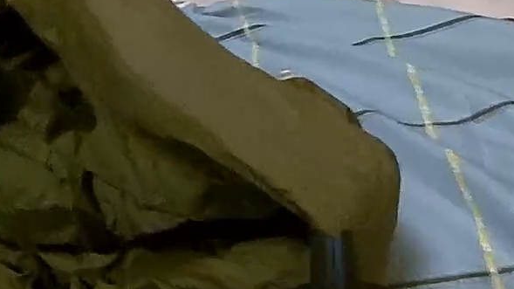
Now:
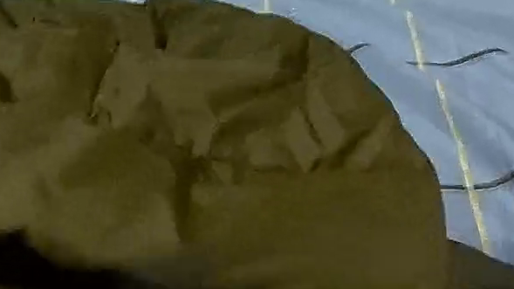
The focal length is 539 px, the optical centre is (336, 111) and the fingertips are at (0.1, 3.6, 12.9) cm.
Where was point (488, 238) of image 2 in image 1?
out of view
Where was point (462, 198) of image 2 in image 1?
[486, 287]
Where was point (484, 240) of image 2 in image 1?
out of view
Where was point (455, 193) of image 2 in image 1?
[477, 282]
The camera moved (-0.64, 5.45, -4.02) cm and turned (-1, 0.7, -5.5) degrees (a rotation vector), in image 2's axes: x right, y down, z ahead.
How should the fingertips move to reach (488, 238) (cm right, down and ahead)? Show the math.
In image 1: out of view, so can't triangulate
Estimated depth ≈ 33.3 cm
Right of the camera ≈ 9.9 cm
Down from the camera ≈ 8.2 cm
Offset = (right, down, depth) - fingertips = (9.9, 8.2, 33.3) - (0.1, 3.6, 12.9) = (9.8, 4.6, 20.4) cm
Between the fingers? no
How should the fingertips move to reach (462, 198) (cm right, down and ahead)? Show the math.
In image 1: (486, 287)
Lens distortion: too large to triangulate
Estimated depth ≈ 36.0 cm
Right of the camera ≈ 8.7 cm
Down from the camera ≈ 6.0 cm
Offset = (right, down, depth) - fingertips = (8.7, 6.0, 36.0) - (0.1, 3.6, 12.9) = (8.6, 2.4, 23.1) cm
Between the fingers? no
